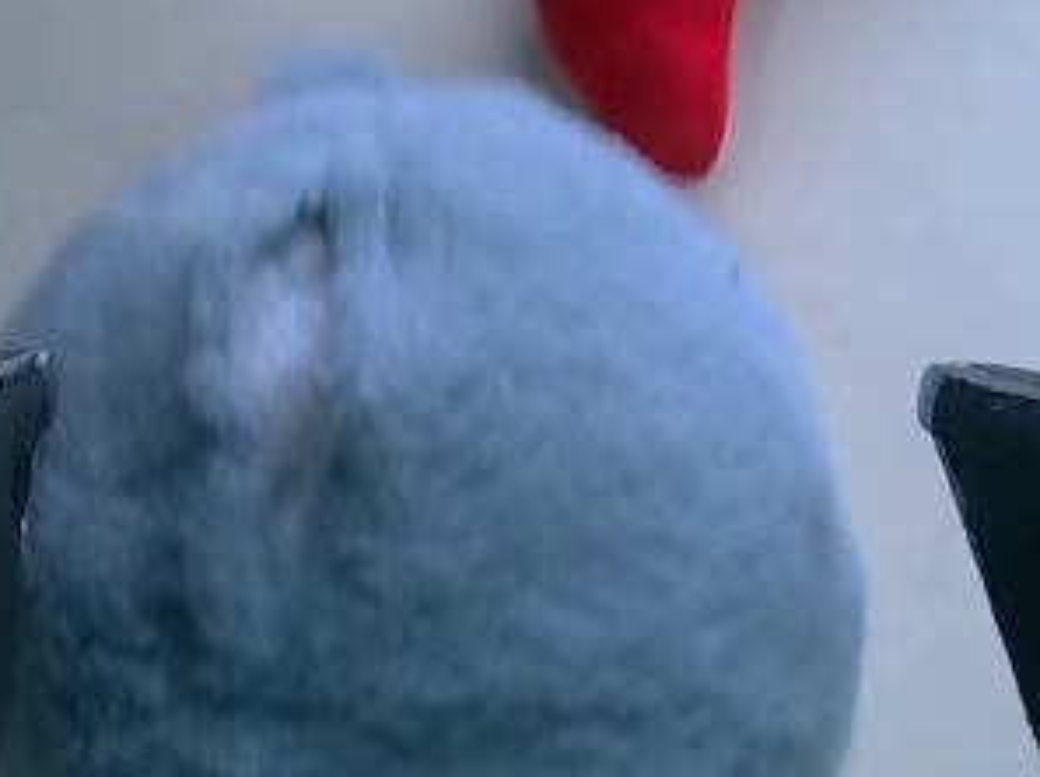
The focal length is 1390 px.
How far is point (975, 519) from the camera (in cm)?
9.3
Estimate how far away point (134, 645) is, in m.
0.092
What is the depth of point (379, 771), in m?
0.086
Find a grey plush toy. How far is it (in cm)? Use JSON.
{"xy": [446, 568], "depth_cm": 9.3}
